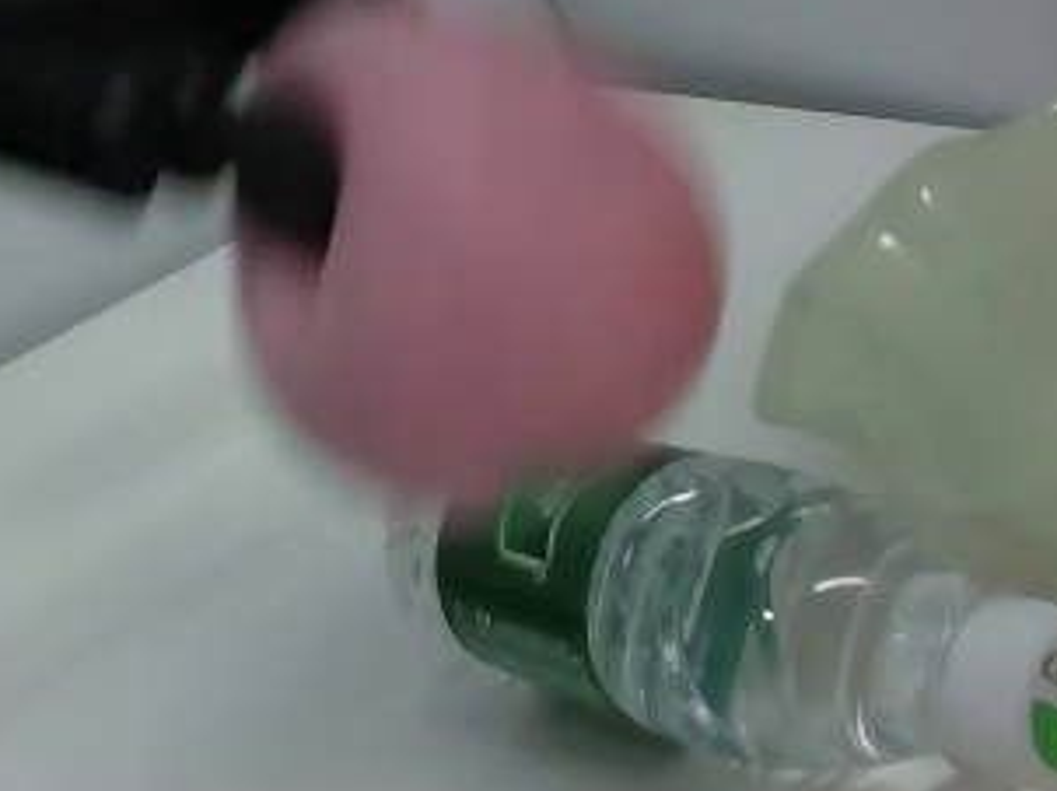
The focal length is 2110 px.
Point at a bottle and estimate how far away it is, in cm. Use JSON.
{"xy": [740, 607], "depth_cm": 40.3}
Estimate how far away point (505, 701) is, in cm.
49.3
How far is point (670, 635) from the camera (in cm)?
41.3
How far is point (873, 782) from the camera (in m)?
0.416
